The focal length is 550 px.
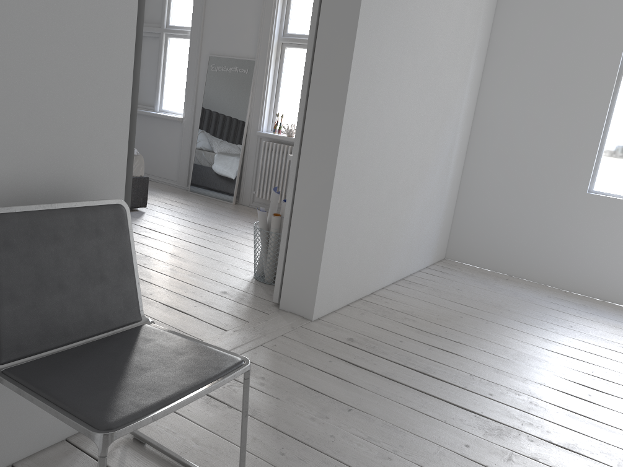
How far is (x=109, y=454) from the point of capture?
170 cm

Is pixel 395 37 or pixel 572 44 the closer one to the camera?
pixel 395 37

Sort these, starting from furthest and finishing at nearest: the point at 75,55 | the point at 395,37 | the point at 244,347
the point at 395,37, the point at 244,347, the point at 75,55

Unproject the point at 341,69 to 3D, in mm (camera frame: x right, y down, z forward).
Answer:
(152, -824, 2752)

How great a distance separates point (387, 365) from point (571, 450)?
2.73 feet

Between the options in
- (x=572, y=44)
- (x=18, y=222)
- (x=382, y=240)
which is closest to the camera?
(x=18, y=222)

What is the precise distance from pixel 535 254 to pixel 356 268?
6.46ft

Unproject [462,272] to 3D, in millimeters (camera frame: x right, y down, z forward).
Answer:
(1251, 321, 4550)

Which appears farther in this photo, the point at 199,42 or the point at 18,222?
the point at 199,42

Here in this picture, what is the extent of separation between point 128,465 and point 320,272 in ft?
4.96

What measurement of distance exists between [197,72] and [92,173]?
4.91 meters

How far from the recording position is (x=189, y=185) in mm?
6466

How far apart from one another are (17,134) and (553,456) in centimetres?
208

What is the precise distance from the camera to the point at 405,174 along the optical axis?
367 cm

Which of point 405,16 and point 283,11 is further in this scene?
point 283,11

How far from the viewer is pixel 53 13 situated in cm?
139

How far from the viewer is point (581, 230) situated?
434 cm

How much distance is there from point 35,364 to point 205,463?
0.67 meters

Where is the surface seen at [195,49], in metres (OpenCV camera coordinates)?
(-1.30, -2.06, 6.16)

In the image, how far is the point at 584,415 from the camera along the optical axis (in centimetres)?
240

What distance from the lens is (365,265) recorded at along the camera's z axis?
3458 millimetres

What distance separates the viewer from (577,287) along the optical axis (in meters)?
4.40

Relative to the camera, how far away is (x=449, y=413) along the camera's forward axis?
2.26 metres
